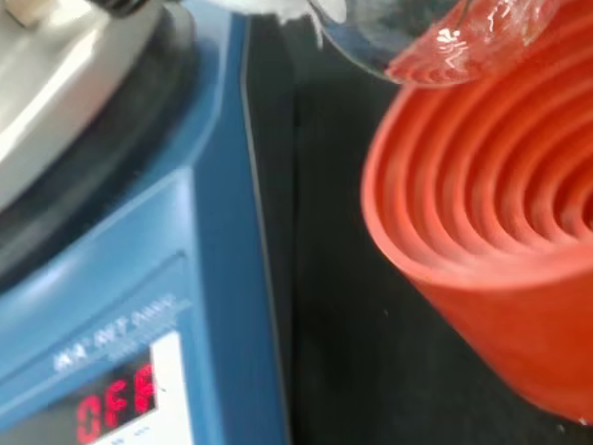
Input: Find out if the surface at (516, 267) is farther than 20 centimetres from the camera
Yes or no?
Output: no
Input: Tell me the distance from the viewpoint to the surface at (173, 272).
Output: 20.2 centimetres
Input: The surface at (79, 143) is how far from the camera?
Output: 24.1 centimetres
Input: Tell me if the surface at (412, 200) is farther away than the surface at (344, 151). Yes or no?
Output: no
Input: Order the surface at (465, 321) and the surface at (591, 68) by distance to the camera: which is closest?
Output: the surface at (465, 321)
